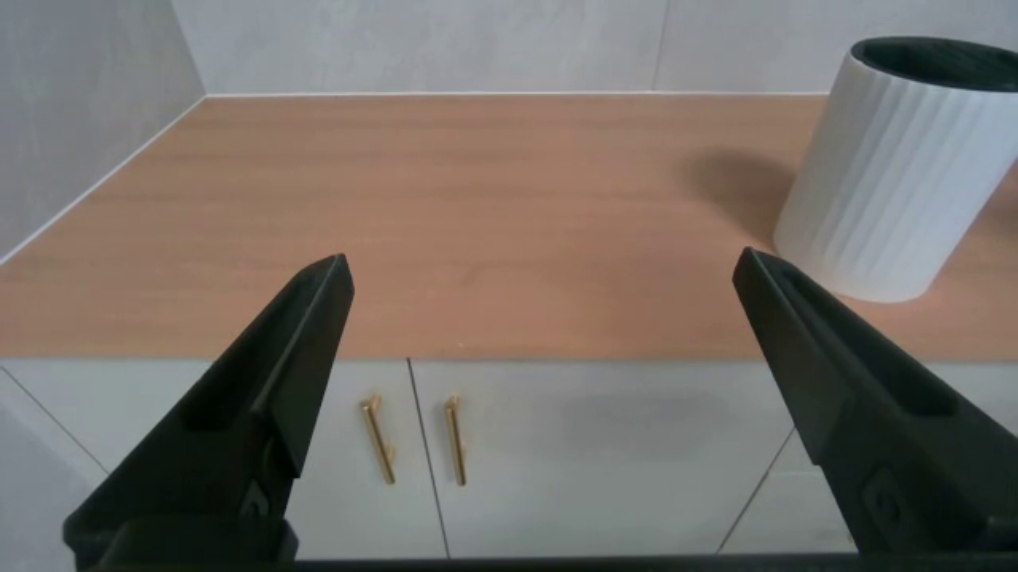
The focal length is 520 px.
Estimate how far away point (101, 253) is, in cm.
55.6
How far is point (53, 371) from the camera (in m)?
0.470
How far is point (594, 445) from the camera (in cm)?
58.5
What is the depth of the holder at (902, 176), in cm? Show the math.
Actual size ≈ 24.2 cm
Edge pixels: (853, 298), (958, 40)
Apparent size = √((958 - 853)² + (298 - 40)²) = 279 px
Depth = focal length · actual size / apparent size = 520 · 24.2 / 279 = 45.1 cm
